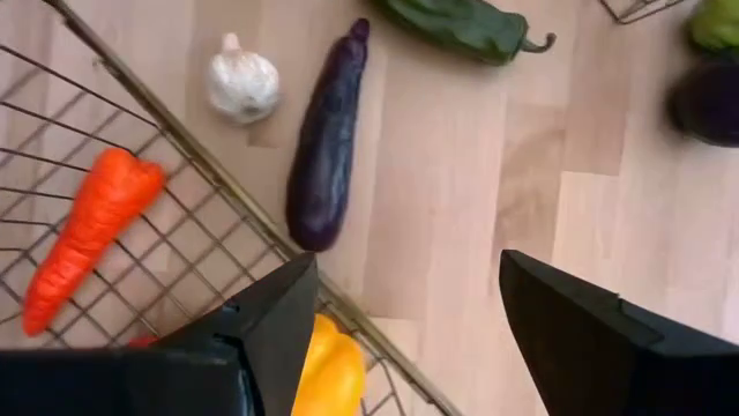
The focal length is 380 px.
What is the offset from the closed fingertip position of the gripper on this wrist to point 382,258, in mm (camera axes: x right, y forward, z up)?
(-1, 169, -18)

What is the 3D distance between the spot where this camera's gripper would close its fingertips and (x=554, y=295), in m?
0.042

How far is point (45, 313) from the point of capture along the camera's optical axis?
0.785 feet

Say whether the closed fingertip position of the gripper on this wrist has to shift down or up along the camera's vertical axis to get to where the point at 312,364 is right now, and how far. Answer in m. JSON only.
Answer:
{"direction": "down", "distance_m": 0.070}

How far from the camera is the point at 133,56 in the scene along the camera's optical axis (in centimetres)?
26.5

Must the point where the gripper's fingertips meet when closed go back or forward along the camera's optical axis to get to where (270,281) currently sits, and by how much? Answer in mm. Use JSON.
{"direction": "back", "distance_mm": 25}

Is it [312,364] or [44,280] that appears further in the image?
[44,280]

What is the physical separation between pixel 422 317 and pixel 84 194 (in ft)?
0.781

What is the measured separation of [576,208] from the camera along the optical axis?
28.7 cm

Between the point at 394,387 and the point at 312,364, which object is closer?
the point at 312,364

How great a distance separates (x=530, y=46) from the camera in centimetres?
25.9

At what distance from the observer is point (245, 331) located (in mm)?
63

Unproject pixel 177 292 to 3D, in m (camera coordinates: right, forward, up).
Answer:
(-0.140, 0.269, -0.061)

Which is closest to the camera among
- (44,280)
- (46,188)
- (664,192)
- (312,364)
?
(312,364)

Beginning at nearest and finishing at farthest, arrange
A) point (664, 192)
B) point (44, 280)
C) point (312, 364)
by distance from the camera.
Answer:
point (312, 364), point (44, 280), point (664, 192)

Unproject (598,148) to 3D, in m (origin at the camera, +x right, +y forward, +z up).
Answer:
(0.177, 0.288, 0.046)

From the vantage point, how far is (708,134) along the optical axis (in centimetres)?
26.7

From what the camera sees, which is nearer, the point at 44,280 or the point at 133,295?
the point at 44,280

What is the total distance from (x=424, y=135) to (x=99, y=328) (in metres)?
0.273

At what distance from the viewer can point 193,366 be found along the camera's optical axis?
46mm

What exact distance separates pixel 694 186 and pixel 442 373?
0.810 ft

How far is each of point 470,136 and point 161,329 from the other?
0.268 meters

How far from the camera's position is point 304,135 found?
0.246m

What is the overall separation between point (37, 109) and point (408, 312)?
0.994 ft

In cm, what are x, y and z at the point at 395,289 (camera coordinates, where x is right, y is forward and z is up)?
(1.9, 27.9, -6.0)

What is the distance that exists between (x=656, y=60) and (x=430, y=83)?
0.595 feet

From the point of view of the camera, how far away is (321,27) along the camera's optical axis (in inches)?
10.76
